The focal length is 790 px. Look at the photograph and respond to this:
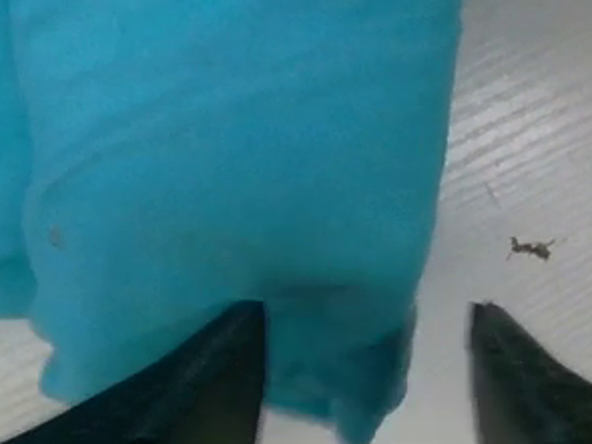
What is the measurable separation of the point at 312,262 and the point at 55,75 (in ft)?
0.205

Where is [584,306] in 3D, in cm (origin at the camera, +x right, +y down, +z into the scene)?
(8.1, 2.4, 21.3)

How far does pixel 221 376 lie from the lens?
11.3 cm

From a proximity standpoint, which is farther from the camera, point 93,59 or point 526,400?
point 93,59

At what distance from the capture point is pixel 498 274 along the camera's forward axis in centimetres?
20.8

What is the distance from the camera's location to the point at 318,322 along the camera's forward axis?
16.1 cm

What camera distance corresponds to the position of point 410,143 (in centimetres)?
15.2

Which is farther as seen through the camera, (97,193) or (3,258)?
(3,258)

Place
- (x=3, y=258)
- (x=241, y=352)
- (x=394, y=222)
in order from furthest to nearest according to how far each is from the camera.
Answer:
1. (x=3, y=258)
2. (x=394, y=222)
3. (x=241, y=352)

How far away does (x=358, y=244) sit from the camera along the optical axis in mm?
154

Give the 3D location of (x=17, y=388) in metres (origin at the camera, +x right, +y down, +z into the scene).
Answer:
(-0.067, 0.040, 0.199)

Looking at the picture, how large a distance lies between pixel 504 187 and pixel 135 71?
9.8 cm

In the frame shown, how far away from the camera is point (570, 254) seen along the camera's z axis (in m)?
0.209

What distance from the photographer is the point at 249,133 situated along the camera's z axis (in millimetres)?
156

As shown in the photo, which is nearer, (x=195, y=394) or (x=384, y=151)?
(x=195, y=394)

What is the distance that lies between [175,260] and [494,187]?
87 millimetres

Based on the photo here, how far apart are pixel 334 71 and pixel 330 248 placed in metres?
0.034

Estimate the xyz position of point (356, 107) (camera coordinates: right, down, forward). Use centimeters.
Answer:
(1.2, -2.2, 15.3)

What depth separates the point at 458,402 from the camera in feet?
0.702

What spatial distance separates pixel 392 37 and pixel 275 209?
0.133ft

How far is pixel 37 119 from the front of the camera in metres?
0.163

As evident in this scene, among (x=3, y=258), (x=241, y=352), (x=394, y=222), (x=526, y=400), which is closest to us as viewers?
(x=526, y=400)
